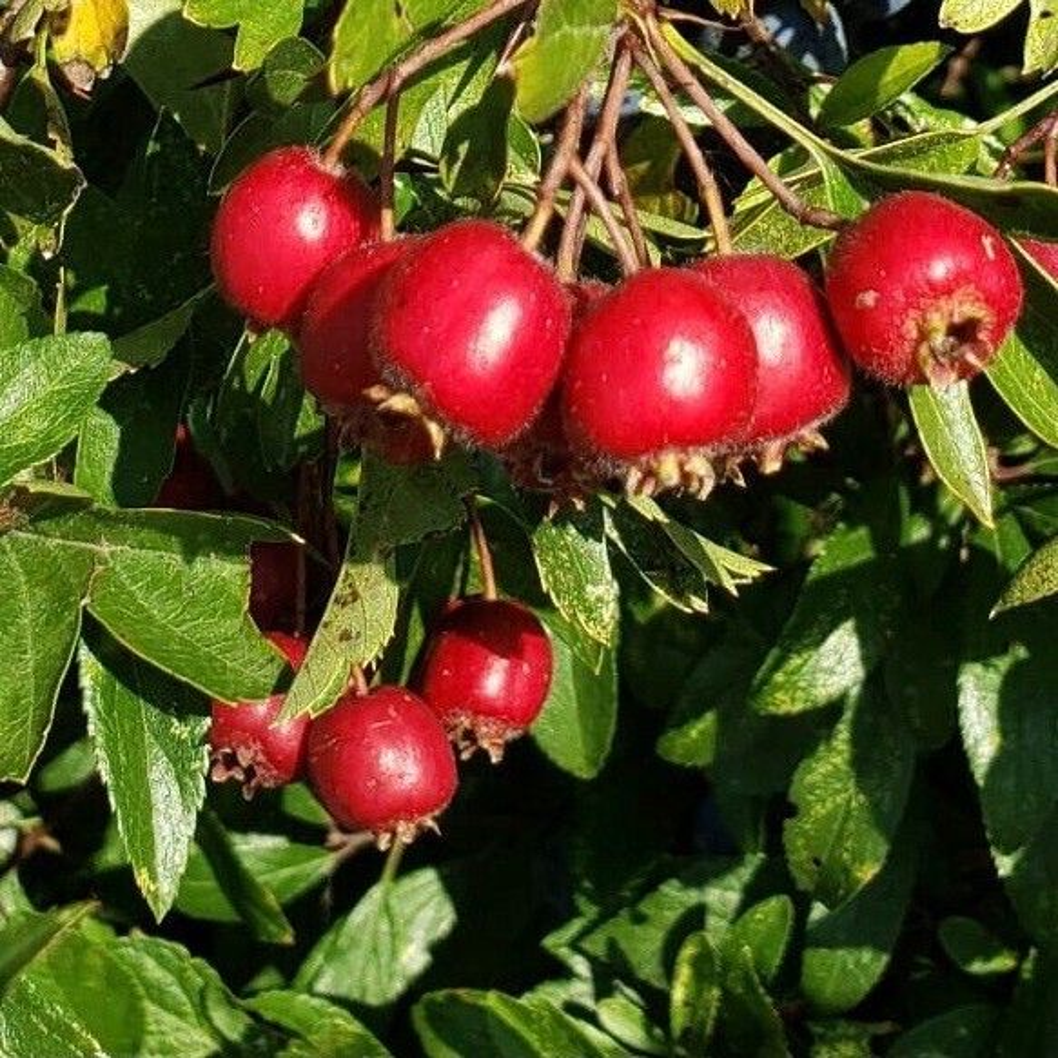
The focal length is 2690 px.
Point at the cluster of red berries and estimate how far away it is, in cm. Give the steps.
Position in the image: (599, 338)
Opposite edges: (229, 300), (997, 343)
Size in pixels = √((997 − 229)² + (343 − 300)²) = 769 px
True size ≈ 5.1 cm
Depth = focal length × true size ÷ size in pixels = 2690 × 5.1 ÷ 769 = 17.8 cm
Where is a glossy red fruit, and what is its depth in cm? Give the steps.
Position in the image: (472, 331)
Opposite edges: (447, 225), (501, 445)
Size in pixels = √((501 − 447)² + (445 − 225)²) = 227 px
True size ≈ 1.5 cm
Depth = focal length × true size ÷ size in pixels = 2690 × 1.5 ÷ 227 = 17.8 cm
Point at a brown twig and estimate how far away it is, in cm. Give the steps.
Position in the image: (594, 162)
Opposite edges: (561, 278), (623, 40)
Size in pixels = √((623 − 561)² + (278 − 40)²) = 246 px
True size ≈ 1.7 cm
Depth = focal length × true size ÷ size in pixels = 2690 × 1.7 ÷ 246 = 18.6 cm
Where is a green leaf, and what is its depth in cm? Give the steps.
Position in the image: (146, 761)
Opposite edges: (109, 637), (167, 910)
Size in pixels = √((167 − 109)² + (910 − 637)²) = 279 px
True size ≈ 2.3 cm
Depth = focal length × true size ÷ size in pixels = 2690 × 2.3 ÷ 279 = 22.2 cm
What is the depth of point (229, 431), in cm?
23.3
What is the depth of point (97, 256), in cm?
22.9
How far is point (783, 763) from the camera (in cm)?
28.2
